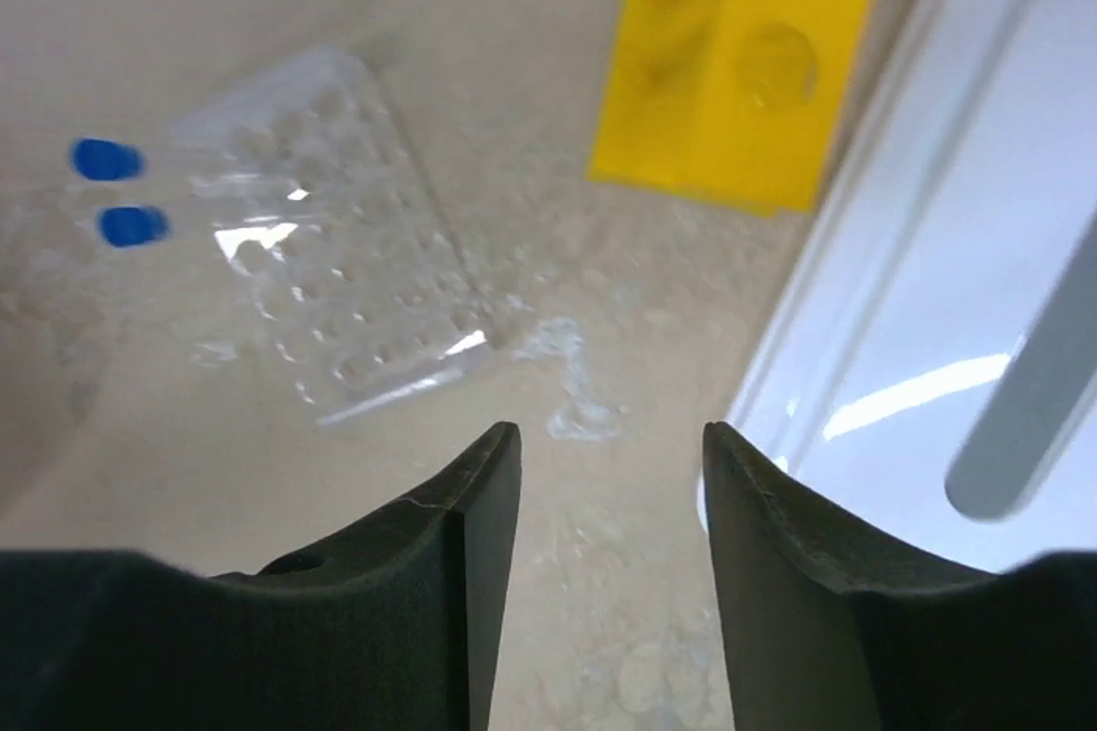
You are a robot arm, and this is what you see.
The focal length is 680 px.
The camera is 11.3 in above the tabletop.
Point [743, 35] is 3.6 in above the tabletop.
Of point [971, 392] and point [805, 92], point [971, 392] is lower.
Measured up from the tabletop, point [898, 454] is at 0.6 in.
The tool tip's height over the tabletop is 5.8 in.
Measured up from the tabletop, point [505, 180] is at 0.0 in.
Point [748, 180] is 3.6 in above the tabletop.
